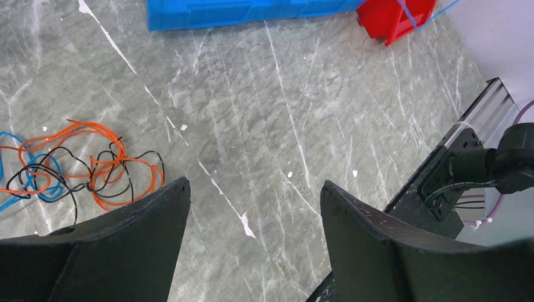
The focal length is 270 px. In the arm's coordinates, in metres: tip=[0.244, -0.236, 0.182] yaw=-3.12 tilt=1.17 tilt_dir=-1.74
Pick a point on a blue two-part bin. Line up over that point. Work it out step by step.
Blue two-part bin: pixel (171, 14)
Spot straight below the gripper: (199, 201)
Offset right in the picture ≈ -0.051 m
Offset up in the picture ≈ 0.180 m
Picture right, in the arm's axes = (cos(yaw), sin(yaw)) = (cos(-3.12), sin(-3.12)) = (-1.000, -0.022)
Picture up, in the arm's axes = (-sin(yaw), cos(yaw)) = (0.022, -1.000)
Move = offset right · picture right + offset up · picture up = -0.051 · (-1.000, -0.022) + 0.180 · (0.022, -1.000) = (0.055, -0.179) m
Target = tip + move = (0.244, -0.236) + (0.055, -0.179) = (0.299, -0.415) m
Length of the move = √(0.055² + (-0.179)²) = 0.187 m
Already lined up (within 0.02 m)? 0.187 ≥ 0.02, so no
